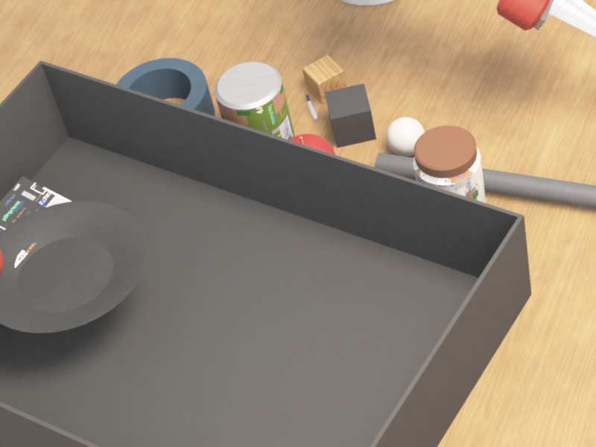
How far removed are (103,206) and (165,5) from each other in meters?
0.418

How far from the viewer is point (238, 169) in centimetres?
176.8

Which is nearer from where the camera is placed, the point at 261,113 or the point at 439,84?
the point at 261,113

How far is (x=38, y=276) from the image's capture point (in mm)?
1689

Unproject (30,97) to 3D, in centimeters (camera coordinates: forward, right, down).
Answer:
(183.0, -30.0, -14.1)

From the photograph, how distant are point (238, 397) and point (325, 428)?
3.88 inches

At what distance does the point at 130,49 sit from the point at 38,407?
1.761 ft

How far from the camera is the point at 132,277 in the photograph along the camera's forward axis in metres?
1.649

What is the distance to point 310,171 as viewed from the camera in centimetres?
169.6

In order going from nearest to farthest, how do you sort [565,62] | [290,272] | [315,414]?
1. [315,414]
2. [290,272]
3. [565,62]

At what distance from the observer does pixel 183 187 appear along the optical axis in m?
1.828

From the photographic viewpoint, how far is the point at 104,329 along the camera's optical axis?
1708 millimetres

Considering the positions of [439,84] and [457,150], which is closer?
[457,150]

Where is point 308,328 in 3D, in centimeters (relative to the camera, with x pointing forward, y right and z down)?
(166.3, 1.1, 10.7)

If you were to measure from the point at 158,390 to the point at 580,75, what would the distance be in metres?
0.604

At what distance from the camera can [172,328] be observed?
1693mm

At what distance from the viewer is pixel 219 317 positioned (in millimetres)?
1693
